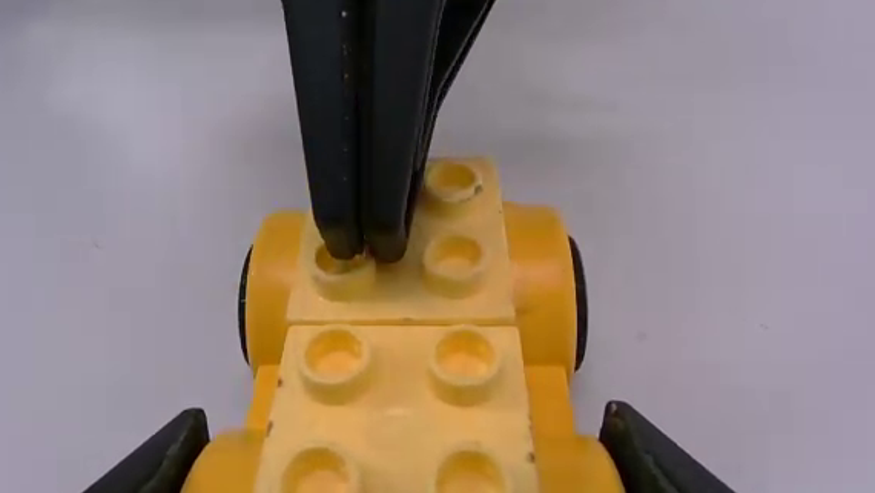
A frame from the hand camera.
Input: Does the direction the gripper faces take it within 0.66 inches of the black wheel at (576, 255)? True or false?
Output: False.
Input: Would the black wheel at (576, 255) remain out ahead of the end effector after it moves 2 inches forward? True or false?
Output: False.
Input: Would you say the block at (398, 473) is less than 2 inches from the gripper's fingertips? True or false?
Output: True.
